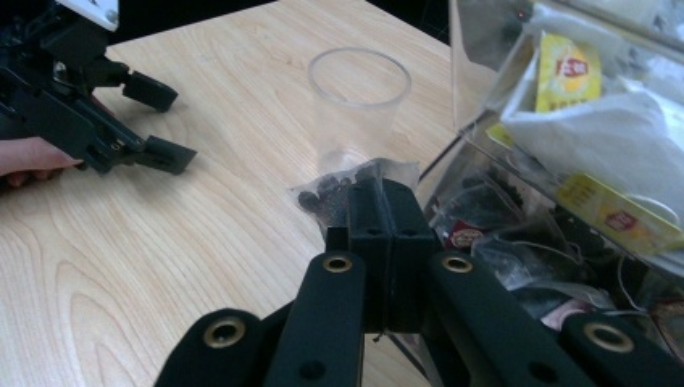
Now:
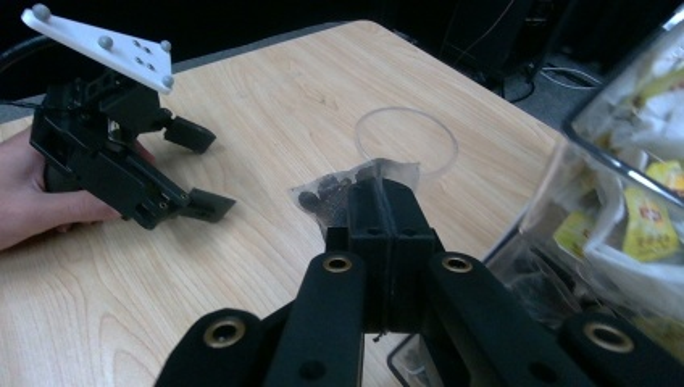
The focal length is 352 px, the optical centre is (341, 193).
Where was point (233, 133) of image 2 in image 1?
[197, 92]
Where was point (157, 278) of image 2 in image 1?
[116, 226]
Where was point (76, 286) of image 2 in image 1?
[31, 236]
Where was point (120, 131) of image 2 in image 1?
[66, 72]
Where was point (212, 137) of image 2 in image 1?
[173, 95]
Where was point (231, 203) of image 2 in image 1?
[192, 154]
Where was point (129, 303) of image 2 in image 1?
[87, 251]
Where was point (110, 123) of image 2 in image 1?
[55, 64]
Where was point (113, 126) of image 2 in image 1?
[59, 67]
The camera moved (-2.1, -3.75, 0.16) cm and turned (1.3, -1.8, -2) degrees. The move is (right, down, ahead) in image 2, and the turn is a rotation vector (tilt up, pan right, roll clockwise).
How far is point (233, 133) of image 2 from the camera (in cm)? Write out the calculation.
Same point in image 1: (197, 92)
Lens distortion: small
With the camera's turn undone = (197, 92) rotated by (-1.3, 1.8, 2) degrees = (214, 97)
Shift in y = 97 - 133 = -36 px
Pixels from centre = 97 - 193 = -96 px
Depth = (focal length * move down - pixels from centre * move ahead) / shift = (352 * (-3.75) - (-96) * 0.16) / (-36) = (-1320 - (-15.36)) / (-36) = -1304.64 / (-36) = 36.2 cm
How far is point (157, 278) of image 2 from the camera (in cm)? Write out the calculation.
Same point in image 1: (116, 226)
Lens distortion: small
With the camera's turn undone = (116, 226) rotated by (-1.3, 1.8, 2) degrees = (130, 226)
Shift in y = 226 - 278 = -52 px
Pixels from centre = 226 - 193 = 33 px
Depth = (focal length * move down - pixels from centre * move ahead) / shift = (352 * (-3.75) - 33 * 0.16) / (-52) = (-1320 - 5.28) / (-52) = -1325.28 / (-52) = 25.5 cm
